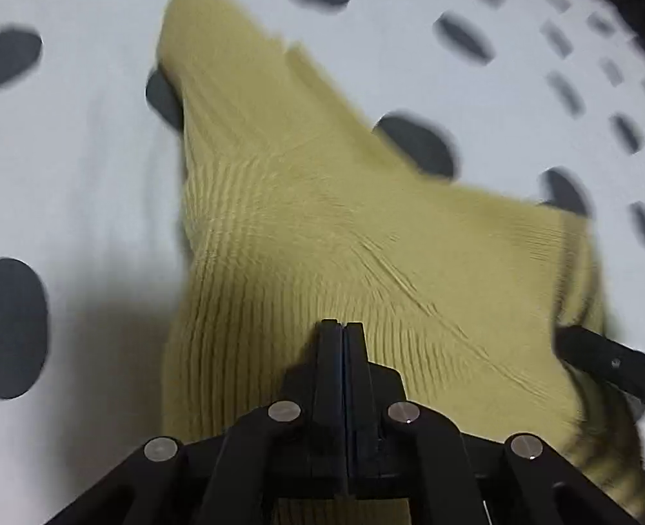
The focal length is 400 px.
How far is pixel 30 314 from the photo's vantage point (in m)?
0.140

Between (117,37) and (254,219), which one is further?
(117,37)

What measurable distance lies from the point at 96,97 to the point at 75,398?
0.157m

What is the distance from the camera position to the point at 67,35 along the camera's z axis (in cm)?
18.9

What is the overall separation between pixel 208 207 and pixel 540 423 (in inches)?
6.79

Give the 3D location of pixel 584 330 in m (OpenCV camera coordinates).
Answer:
(0.123, 0.035, 0.158)

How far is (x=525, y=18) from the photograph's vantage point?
40.7 centimetres

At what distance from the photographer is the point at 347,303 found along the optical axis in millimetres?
139

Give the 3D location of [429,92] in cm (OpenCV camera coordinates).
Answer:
(7.9, -12.4, 26.7)

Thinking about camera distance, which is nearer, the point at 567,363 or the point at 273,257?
the point at 273,257

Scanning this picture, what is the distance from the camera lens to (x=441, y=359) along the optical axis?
0.484 feet

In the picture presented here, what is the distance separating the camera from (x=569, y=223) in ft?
0.652

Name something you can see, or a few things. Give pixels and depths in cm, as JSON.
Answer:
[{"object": "sweater", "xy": [318, 221], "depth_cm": 14.8}, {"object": "bed", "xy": [21, 156], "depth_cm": 15.9}]

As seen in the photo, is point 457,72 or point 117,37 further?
point 457,72

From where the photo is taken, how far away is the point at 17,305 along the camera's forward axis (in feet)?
0.456

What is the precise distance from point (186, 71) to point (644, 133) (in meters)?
0.592

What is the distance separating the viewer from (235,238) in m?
0.134

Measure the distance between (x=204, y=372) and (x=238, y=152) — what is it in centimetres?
8.5
